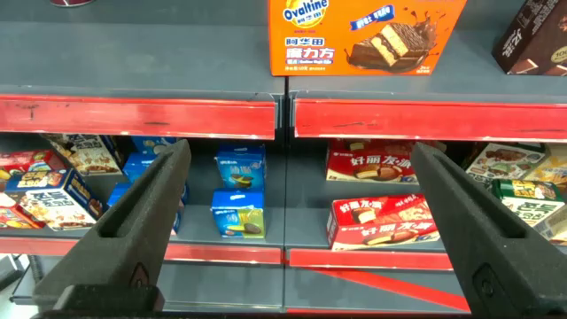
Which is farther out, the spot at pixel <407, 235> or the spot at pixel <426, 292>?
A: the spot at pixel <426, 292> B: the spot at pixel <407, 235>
A: the spot at pixel <426, 292>
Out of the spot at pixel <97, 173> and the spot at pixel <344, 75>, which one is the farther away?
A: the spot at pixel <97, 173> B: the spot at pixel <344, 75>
A: the spot at pixel <97, 173>
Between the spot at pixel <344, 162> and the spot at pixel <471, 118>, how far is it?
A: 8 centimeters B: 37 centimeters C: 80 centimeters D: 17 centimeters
B: 37 centimeters
